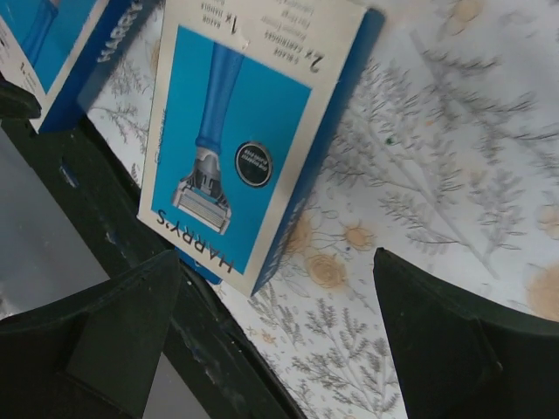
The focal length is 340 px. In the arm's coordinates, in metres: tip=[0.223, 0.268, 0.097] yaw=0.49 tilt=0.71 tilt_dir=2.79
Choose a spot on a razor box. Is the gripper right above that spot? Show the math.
Razor box: pixel (257, 78)
Where the gripper would land: (345, 201)
Offset right in the picture ≈ -0.040 m
Offset up in the picture ≈ 0.074 m
Picture right, in the arm's axes = (cos(yaw), sin(yaw)) = (cos(0.49), sin(0.49)) = (0.882, 0.471)
Picture up, in the arm's axes = (-sin(yaw), cos(yaw)) = (-0.471, 0.882)
Move = offset right × picture right + offset up × picture up = -0.040 × (0.882, 0.471) + 0.074 × (-0.471, 0.882) = (-0.070, 0.046) m
New position = tip + move = (0.223, 0.268) + (-0.070, 0.046) = (0.153, 0.314) m
Distance to move = √((-0.070)² + 0.046²) = 0.084 m
Lined up (within 0.02 m)? 0.084 ≥ 0.02, so no
